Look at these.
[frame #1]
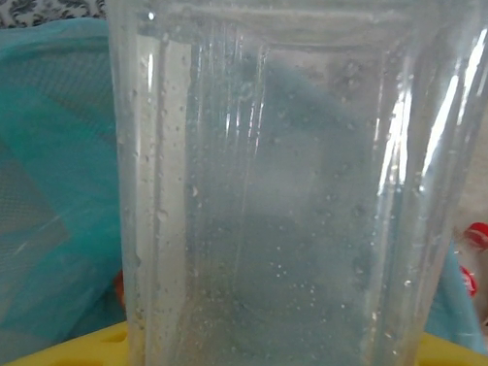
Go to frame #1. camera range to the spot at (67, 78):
0.190 meters.
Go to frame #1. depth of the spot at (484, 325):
0.393 meters.
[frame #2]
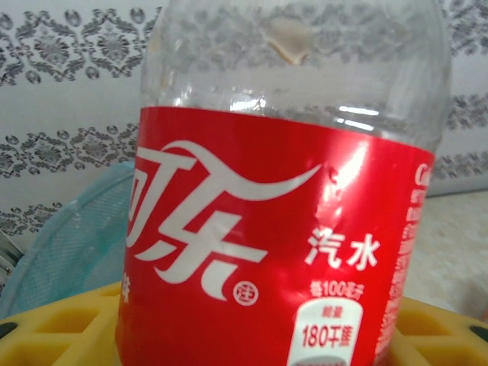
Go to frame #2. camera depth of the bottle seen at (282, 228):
0.048 meters.
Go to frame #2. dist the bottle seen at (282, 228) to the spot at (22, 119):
0.409 meters.
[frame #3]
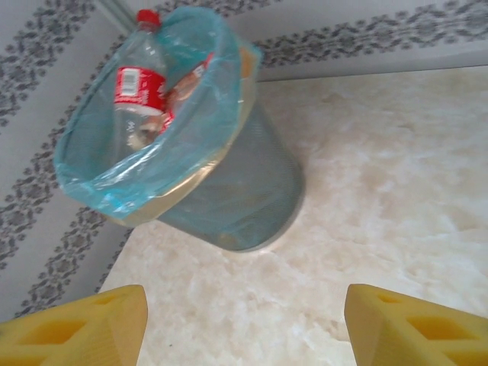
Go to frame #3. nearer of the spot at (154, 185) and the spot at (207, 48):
The spot at (154, 185).
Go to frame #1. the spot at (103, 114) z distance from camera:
0.214 meters.
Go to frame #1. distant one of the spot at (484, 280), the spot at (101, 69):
The spot at (484, 280).
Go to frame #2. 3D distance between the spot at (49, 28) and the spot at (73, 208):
0.184 meters.
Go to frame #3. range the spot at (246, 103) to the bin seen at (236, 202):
0.145 meters.
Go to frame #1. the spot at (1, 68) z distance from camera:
0.173 meters.
